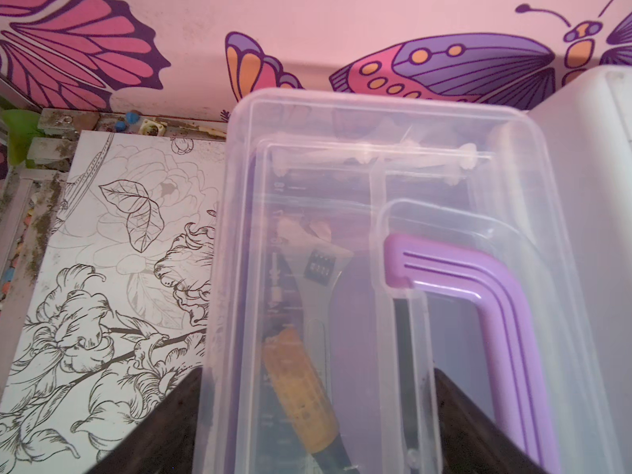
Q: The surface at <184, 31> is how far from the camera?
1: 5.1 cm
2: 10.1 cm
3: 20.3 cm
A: 3
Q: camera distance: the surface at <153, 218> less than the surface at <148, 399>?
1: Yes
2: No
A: 2
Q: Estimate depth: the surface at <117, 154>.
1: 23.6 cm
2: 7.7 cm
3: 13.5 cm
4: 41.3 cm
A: 1
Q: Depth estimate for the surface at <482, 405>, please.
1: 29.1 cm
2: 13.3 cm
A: 2
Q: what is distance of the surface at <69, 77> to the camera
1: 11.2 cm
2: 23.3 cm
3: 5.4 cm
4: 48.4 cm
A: 2
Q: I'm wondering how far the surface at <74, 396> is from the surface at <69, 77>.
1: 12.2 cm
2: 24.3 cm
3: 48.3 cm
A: 2
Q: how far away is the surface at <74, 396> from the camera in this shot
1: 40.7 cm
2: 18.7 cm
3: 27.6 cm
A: 2
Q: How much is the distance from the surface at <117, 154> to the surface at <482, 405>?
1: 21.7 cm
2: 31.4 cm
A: 2
